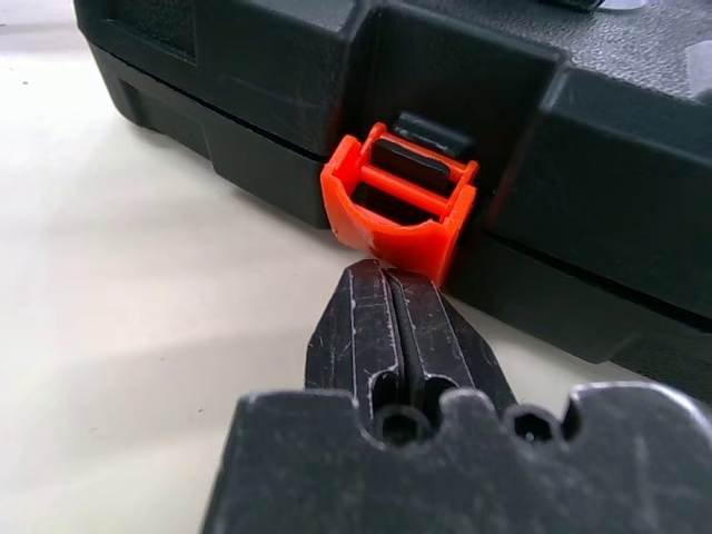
**I'm wondering whether the orange latch near (398, 199) is less wide than 1.2 cm.**
nope

**Give the depth of the orange latch near (398, 199) relative to the camera. (in cm)**
8.8

